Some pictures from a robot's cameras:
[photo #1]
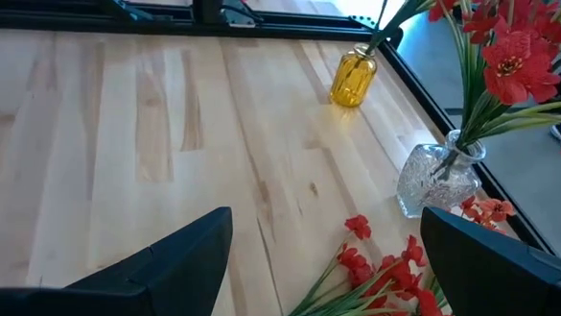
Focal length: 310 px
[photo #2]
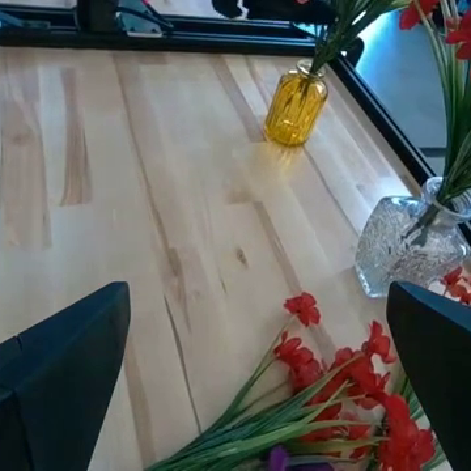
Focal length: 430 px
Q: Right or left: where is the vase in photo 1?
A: Right
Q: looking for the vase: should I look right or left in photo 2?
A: Right
